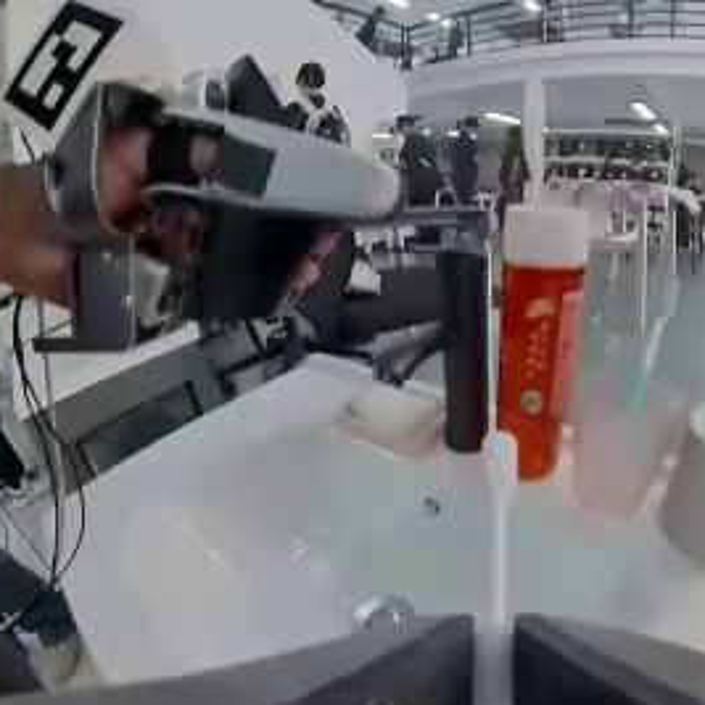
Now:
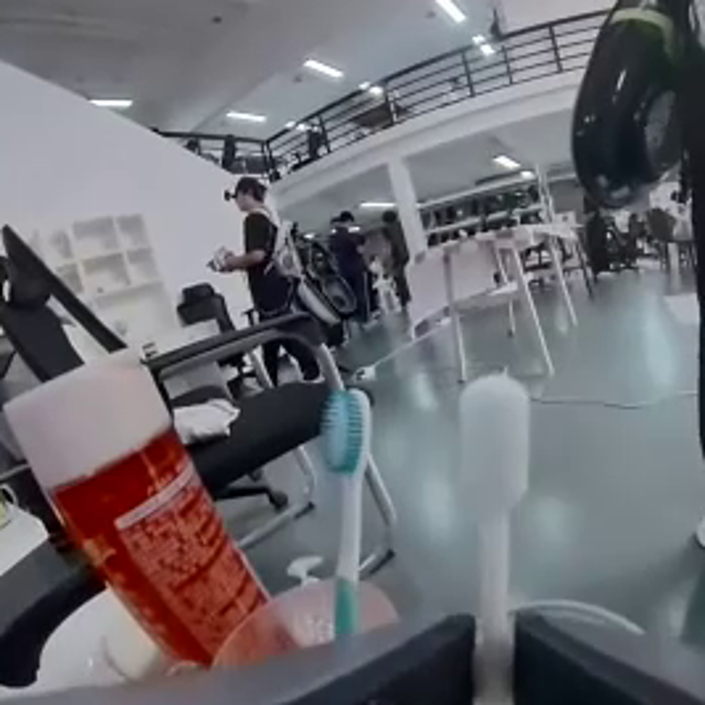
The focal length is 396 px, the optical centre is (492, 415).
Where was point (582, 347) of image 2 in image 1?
[676, 313]
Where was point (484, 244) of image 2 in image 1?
[617, 192]
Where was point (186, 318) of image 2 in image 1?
hidden
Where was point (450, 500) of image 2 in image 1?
hidden
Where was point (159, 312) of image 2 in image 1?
hidden
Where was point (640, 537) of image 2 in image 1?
hidden
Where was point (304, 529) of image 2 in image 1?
hidden
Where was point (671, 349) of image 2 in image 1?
out of view
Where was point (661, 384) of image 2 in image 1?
out of view
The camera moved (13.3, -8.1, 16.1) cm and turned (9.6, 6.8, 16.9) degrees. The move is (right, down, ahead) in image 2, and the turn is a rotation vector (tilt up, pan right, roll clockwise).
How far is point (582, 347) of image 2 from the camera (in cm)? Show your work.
Same point in image 1: (676, 313)
Lens distortion: too large to triangulate
Estimated depth: about 243.4 cm
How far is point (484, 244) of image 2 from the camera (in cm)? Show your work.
Same point in image 1: (617, 192)
Lens distortion: too large to triangulate
Estimated depth: about 181.9 cm
